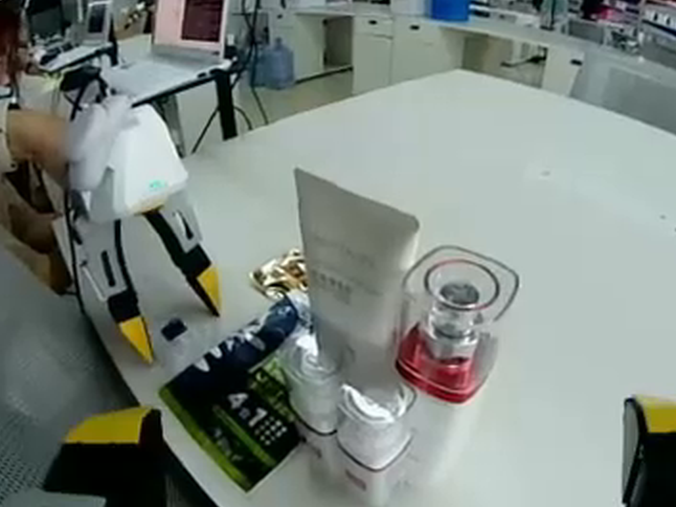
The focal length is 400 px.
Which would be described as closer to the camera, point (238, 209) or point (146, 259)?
point (146, 259)

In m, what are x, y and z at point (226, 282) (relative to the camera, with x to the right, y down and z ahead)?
(-0.110, 0.029, 0.390)

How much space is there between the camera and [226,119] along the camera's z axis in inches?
33.60

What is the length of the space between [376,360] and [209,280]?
213mm

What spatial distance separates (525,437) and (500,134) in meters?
0.590

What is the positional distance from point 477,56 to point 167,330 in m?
3.085

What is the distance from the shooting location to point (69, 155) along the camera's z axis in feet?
0.645

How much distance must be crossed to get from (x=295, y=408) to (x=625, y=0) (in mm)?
4895

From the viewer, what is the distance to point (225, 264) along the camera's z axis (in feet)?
1.351

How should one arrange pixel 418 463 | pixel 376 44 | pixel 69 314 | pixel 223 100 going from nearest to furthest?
pixel 418 463 < pixel 69 314 < pixel 223 100 < pixel 376 44

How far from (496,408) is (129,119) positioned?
1.030ft

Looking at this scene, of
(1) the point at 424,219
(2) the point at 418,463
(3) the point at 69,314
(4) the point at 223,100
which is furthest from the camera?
(4) the point at 223,100

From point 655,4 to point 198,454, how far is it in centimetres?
550.0

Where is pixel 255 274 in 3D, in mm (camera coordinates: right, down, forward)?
(-83, 21, 398)

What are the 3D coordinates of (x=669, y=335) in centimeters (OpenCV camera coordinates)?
(31.6, 8.7, 28.8)

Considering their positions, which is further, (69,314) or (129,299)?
(69,314)

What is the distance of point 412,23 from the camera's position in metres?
2.459

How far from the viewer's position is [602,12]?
9.357 ft

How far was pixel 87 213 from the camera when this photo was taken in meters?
0.236

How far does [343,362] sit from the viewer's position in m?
0.168

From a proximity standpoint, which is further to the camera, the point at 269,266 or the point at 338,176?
the point at 338,176

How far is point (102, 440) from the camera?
0.080 m

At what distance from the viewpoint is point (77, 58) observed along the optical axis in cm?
111.9
